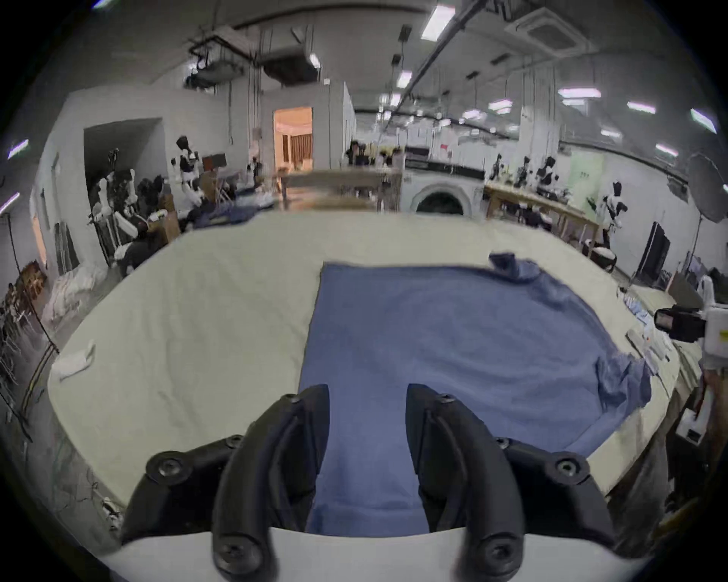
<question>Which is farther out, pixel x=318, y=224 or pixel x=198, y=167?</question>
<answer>Pixel x=198, y=167.</answer>
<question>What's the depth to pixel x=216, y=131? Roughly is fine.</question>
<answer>3.6 meters.</answer>
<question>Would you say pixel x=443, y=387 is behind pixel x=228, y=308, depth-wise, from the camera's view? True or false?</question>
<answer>False.</answer>
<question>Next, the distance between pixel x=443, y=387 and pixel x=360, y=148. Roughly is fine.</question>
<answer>2.9 meters.</answer>
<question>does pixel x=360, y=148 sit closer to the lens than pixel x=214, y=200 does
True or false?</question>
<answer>True.</answer>
